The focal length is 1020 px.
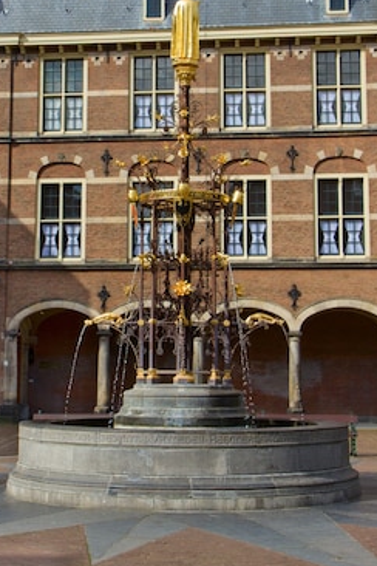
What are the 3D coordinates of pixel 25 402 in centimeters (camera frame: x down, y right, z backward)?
(397, -542, -3391)

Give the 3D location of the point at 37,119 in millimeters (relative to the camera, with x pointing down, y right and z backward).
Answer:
(-5373, -4970, -33146)

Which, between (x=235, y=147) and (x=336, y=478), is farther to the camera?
(x=235, y=147)

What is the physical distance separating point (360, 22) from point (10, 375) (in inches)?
623

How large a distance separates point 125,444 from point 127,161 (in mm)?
20795

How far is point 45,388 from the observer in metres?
35.0

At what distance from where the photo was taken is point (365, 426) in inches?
1274

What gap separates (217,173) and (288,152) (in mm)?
15633

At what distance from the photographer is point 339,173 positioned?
32.1m

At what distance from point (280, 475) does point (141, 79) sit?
21909 millimetres

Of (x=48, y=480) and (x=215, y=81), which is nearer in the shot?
(x=48, y=480)

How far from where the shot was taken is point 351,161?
32150 mm

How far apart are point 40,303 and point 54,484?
759 inches

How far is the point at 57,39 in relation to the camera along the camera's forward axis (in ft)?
108

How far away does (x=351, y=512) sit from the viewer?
42.3 feet

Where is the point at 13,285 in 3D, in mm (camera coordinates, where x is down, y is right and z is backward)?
(74, -5661, -32718)

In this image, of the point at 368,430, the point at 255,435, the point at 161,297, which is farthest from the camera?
the point at 368,430

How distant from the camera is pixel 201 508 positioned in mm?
12761

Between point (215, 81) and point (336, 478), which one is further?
point (215, 81)

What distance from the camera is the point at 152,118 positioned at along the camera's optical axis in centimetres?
3305

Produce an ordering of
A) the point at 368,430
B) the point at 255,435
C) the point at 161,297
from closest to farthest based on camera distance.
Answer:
1. the point at 255,435
2. the point at 161,297
3. the point at 368,430

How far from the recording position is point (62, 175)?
3303 cm

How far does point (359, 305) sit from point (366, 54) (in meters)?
8.02
